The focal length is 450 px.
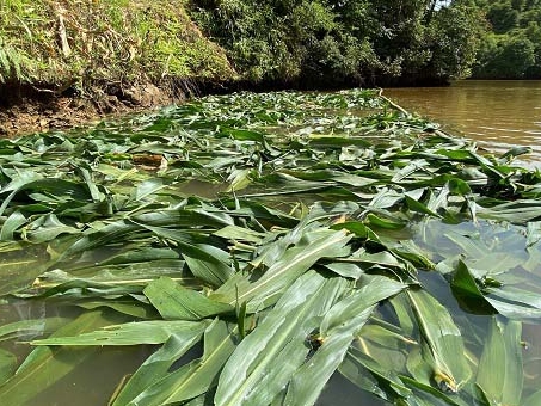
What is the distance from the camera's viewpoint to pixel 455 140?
10.7 feet

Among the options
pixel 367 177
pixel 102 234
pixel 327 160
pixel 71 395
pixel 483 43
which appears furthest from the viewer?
pixel 483 43

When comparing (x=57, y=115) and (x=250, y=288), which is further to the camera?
(x=57, y=115)

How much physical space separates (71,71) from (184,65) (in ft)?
12.0

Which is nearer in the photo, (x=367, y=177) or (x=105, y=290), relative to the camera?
(x=105, y=290)

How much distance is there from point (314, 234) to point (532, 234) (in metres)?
0.77

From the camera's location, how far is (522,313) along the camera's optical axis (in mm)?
1004

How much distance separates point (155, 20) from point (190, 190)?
7.14 meters

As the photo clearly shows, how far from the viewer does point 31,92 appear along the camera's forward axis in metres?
4.81

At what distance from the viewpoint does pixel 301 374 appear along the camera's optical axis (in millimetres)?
848

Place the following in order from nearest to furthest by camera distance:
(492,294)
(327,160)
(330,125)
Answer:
(492,294) → (327,160) → (330,125)

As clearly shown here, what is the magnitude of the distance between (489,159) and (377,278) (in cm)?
180

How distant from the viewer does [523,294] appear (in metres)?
1.07

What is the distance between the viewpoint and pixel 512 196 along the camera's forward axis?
1968 millimetres

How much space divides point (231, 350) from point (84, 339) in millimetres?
303

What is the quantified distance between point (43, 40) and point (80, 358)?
4.43 metres

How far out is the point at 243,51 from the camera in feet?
37.7

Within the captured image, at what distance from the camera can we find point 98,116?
227 inches

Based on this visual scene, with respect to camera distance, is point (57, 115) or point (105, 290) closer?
point (105, 290)

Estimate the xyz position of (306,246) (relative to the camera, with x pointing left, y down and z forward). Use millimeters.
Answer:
(-107, 128, 1333)

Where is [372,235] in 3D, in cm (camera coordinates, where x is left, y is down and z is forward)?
(-31, 10, 136)

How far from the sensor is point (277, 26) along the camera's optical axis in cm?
1293

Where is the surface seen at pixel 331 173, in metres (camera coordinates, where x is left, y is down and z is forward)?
(-0.31, -0.15, 2.27)
